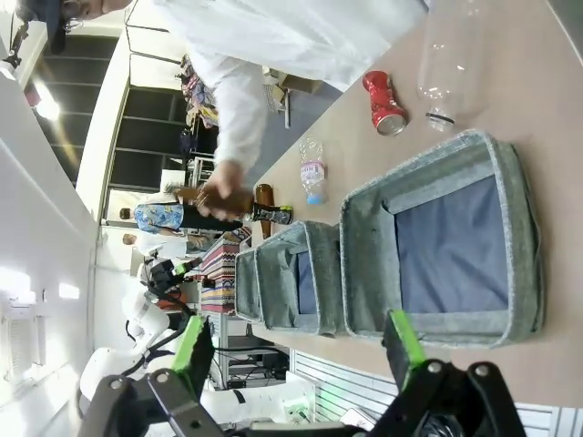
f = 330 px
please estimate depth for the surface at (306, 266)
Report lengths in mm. 812 mm.
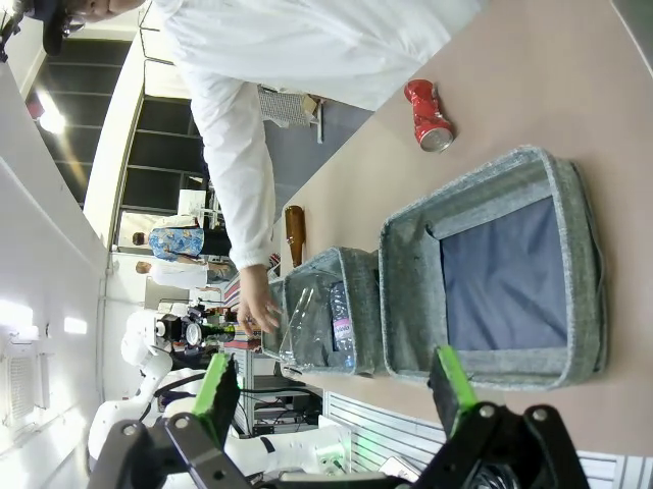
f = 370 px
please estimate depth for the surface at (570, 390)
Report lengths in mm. 308 mm.
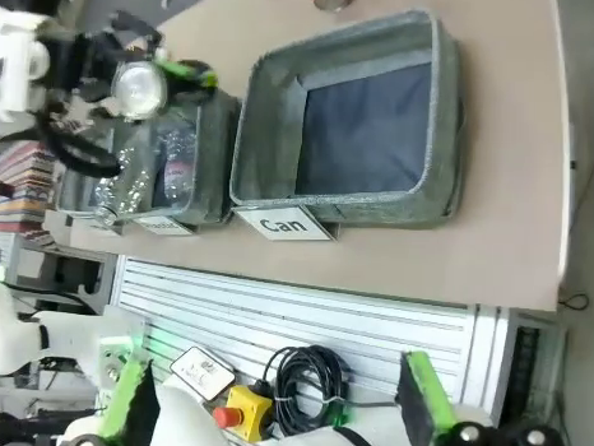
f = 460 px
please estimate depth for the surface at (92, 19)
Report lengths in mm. 4124 mm.
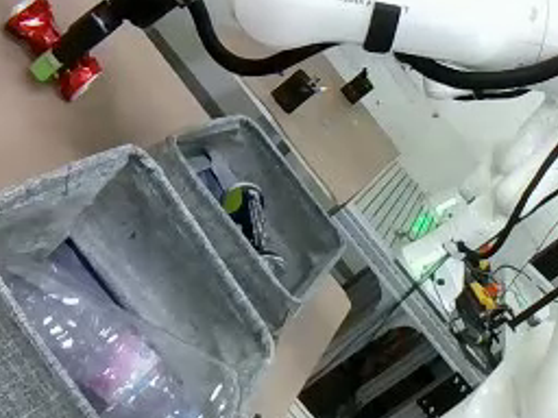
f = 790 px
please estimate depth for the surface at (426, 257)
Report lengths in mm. 1998 mm.
